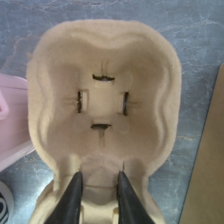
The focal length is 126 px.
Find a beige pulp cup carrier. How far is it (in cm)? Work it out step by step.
Pixel: (111, 48)
Edge pixels: (28, 121), (177, 121)
Span in pixels = 177 - 28 = 149 px
Real span ≈ 10.4 cm
Depth = focal length × real span / span in pixels = 126 × 10.4 / 149 = 8.8 cm
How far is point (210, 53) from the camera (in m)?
0.140
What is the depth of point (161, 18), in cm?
14.0
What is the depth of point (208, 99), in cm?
14.2
